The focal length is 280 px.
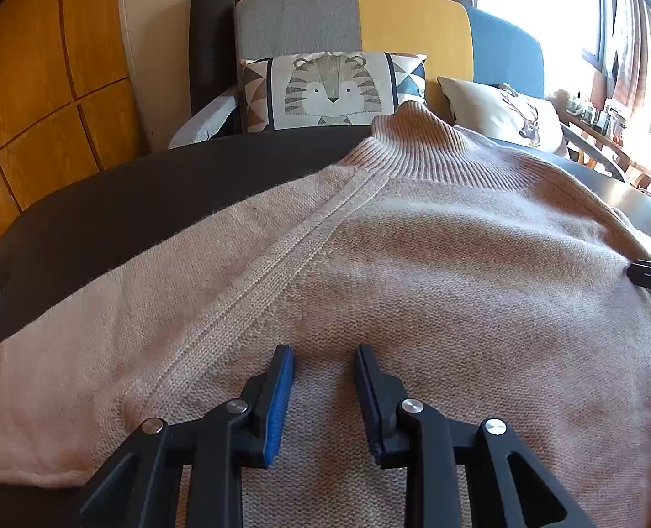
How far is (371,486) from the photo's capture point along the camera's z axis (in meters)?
0.076

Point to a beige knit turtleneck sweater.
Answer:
(420,279)

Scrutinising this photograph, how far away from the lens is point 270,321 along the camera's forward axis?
5.04 inches

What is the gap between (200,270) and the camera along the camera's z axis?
0.511 ft

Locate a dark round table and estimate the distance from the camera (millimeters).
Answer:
[146,197], 246 millimeters

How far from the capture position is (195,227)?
0.185 m

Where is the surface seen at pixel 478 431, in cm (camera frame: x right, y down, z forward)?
(4.6, 4.9, 6.4)

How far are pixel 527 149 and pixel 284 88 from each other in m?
0.576

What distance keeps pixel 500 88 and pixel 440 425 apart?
105.5cm

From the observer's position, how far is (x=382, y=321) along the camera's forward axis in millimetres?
123

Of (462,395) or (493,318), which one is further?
(493,318)

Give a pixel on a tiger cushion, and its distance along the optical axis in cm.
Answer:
(329, 92), 62.5 cm

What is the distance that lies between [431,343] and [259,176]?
21.0 centimetres

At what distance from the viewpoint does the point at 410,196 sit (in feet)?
0.629

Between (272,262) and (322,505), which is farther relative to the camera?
(272,262)

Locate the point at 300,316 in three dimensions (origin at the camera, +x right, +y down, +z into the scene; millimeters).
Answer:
(-12, 25, 130)

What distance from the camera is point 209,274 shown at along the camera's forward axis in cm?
15.2

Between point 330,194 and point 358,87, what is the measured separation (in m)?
0.593

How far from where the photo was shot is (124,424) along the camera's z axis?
3.43 inches

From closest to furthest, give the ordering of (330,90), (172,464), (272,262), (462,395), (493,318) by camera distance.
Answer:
(172,464) < (462,395) < (493,318) < (272,262) < (330,90)
